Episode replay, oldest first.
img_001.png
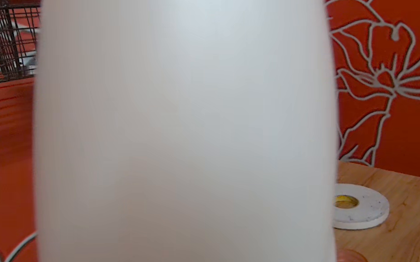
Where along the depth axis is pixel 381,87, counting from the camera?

24.7 inches

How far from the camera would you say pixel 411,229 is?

16.1 inches

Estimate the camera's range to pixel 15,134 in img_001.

16.2 inches

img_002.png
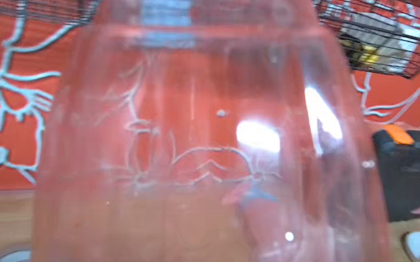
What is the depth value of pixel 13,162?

17.4 inches

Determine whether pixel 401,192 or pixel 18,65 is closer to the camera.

Pixel 18,65

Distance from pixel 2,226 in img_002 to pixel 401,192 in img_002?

23.4 inches

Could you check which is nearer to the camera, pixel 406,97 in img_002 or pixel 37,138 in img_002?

Pixel 37,138 in img_002

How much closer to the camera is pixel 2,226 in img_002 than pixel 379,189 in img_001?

4.9 inches

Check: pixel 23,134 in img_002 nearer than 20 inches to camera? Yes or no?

Yes

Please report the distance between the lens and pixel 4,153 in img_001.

16.0 inches

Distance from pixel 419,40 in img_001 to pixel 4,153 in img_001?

27.4 inches

